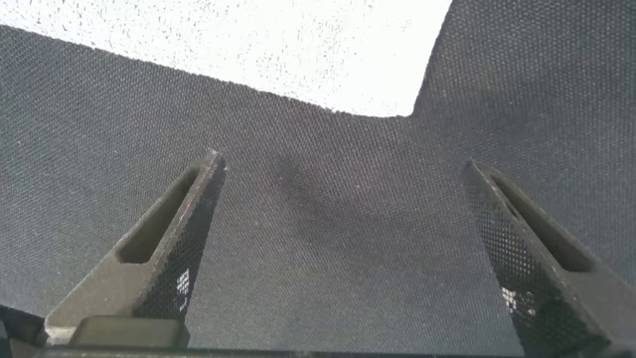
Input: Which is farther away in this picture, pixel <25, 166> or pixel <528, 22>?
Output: Pixel <25, 166> lies farther out.
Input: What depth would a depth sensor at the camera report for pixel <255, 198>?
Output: Its depth is about 17.7 centimeters.
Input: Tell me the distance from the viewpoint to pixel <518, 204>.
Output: The camera is 10.2 centimeters from pixel <518, 204>.
